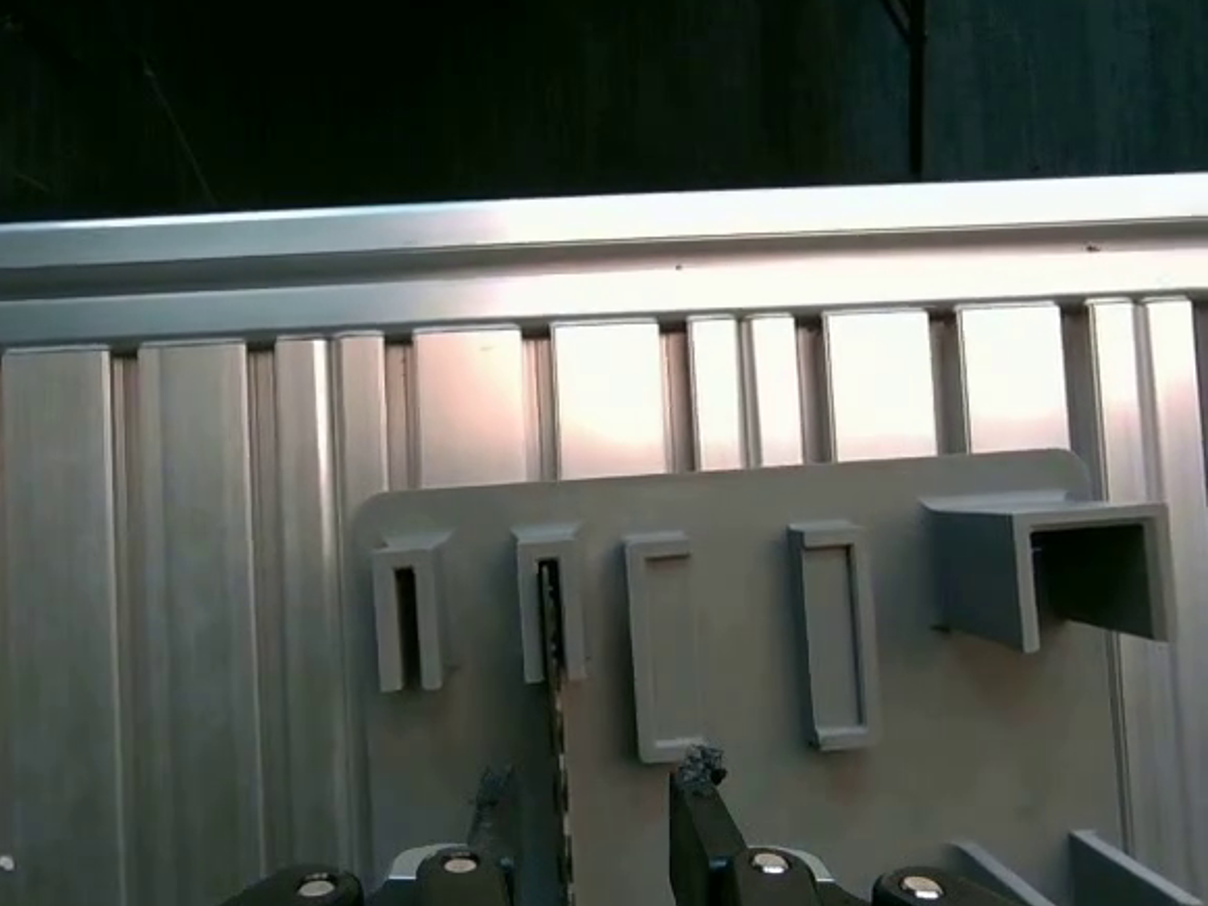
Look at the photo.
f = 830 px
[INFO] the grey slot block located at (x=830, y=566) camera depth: 9 in
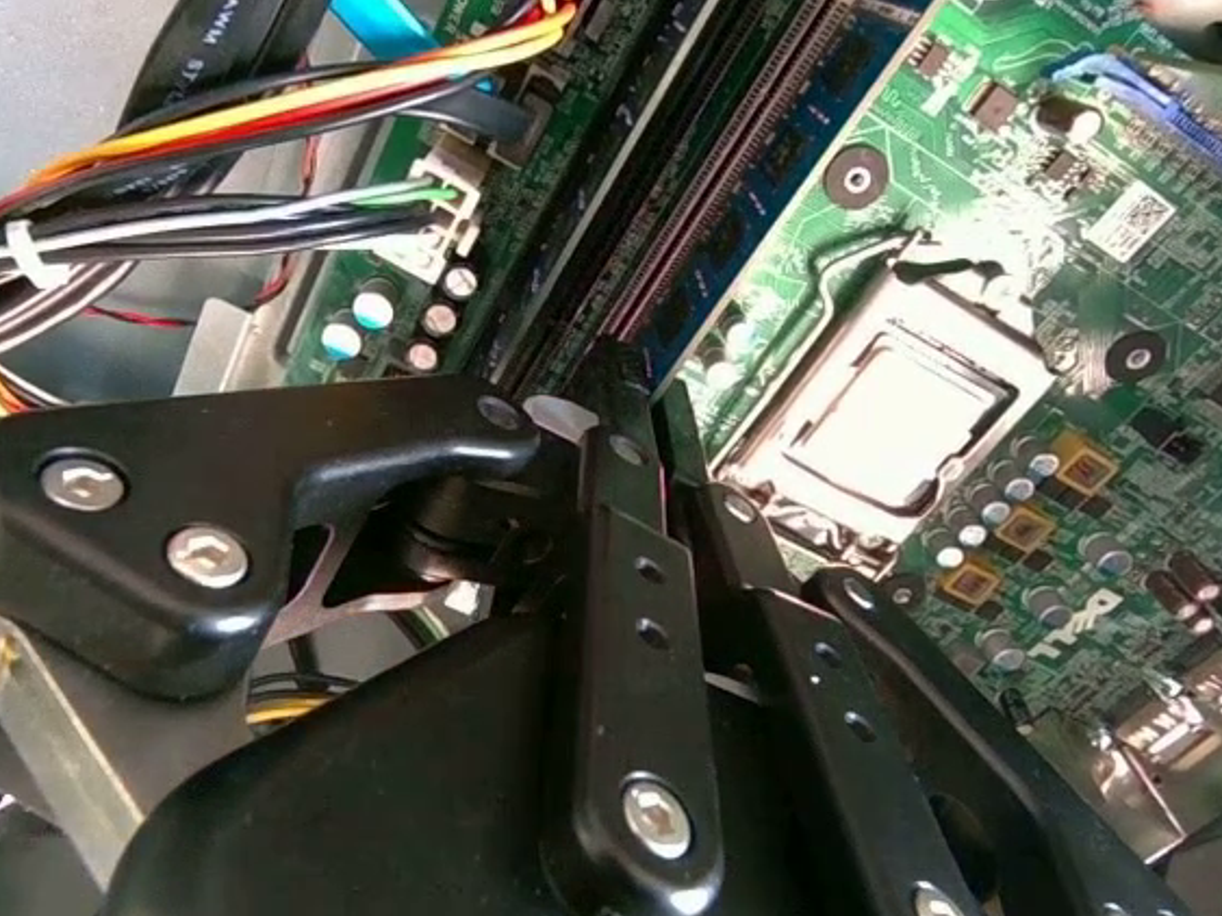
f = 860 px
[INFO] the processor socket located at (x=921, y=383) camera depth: 7 in
